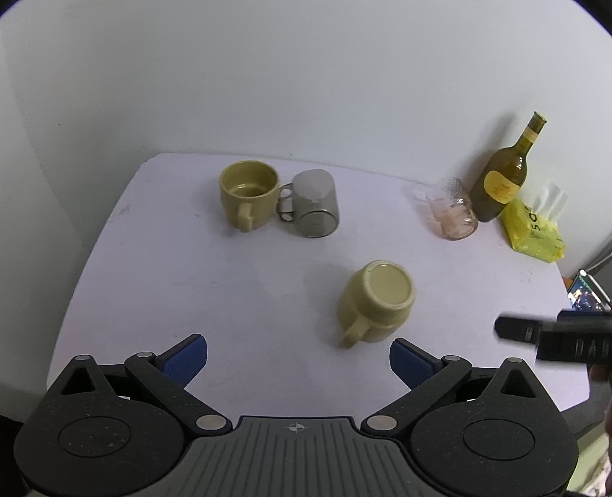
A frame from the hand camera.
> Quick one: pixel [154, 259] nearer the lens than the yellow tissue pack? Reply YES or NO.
YES
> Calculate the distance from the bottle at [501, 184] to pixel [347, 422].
The distance is about 0.567 m.
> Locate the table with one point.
[191, 298]
